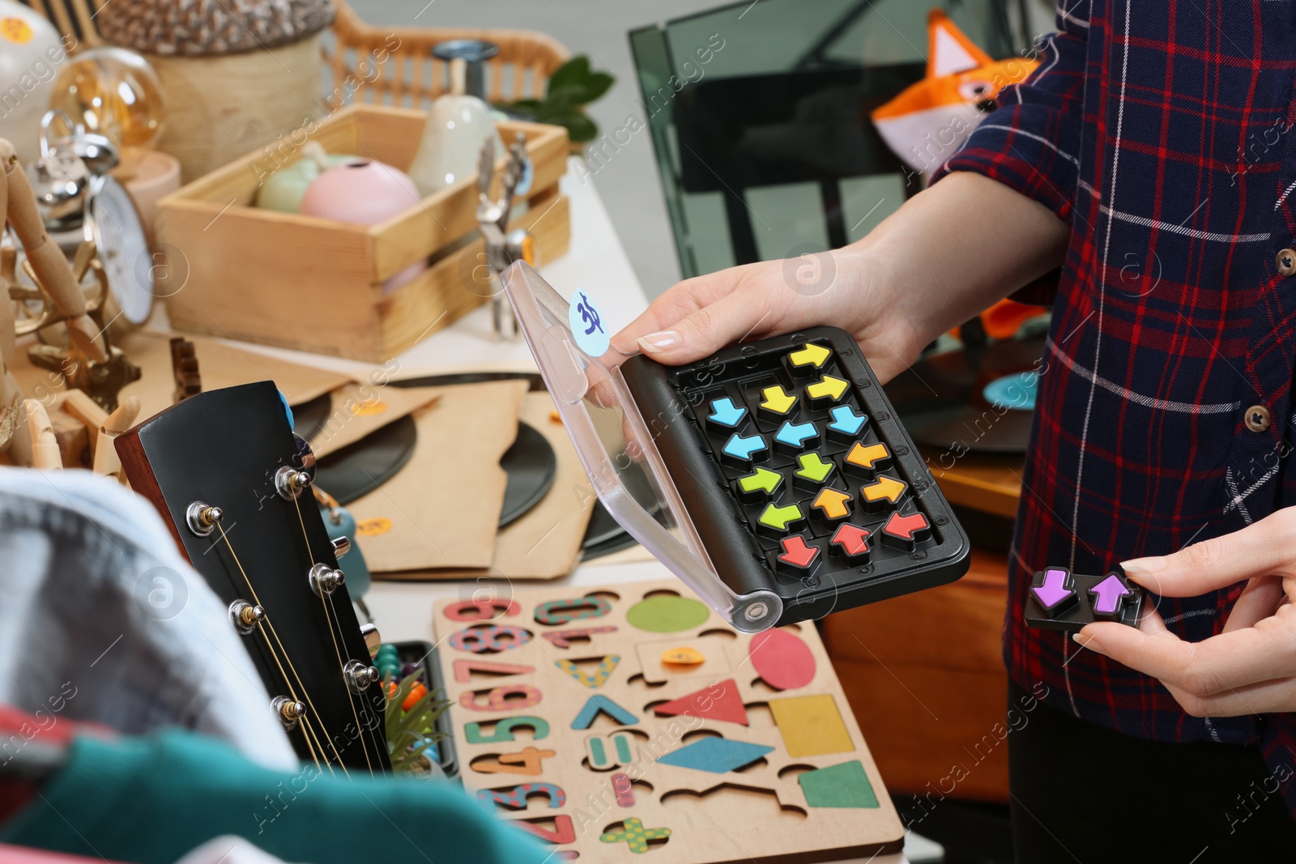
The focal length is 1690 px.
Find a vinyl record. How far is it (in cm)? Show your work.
Pixel: (971, 397)
Edges: (896, 412), (1037, 384)
Size in pixels = sqrt((1037 - 896)^2 + (412 - 384)^2) = 144 px
Actual size ≈ 14.2 cm
Depth = focal length * actual size / size in pixels = 1690 * 14.2 / 144 = 166.7 cm
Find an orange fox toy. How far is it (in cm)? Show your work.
Pixel: (945, 96)
Edges: (900, 157), (982, 51)
Size in pixels = sqrt((982 - 900)^2 + (157 - 51)^2) = 134 px
Actual size ≈ 14.0 cm
Depth = focal length * actual size / size in pixels = 1690 * 14.0 / 134 = 176.6 cm
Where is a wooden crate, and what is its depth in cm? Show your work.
Pixel: (343, 257)
Edges: (172, 276), (565, 206)
Size in pixels = sqrt((565 - 172)^2 + (276 - 206)^2) = 399 px
Actual size ≈ 35.2 cm
Depth = focal length * actual size / size in pixels = 1690 * 35.2 / 399 = 149.1 cm
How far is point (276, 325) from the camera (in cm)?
150.3
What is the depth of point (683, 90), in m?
1.715
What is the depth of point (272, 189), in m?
1.534
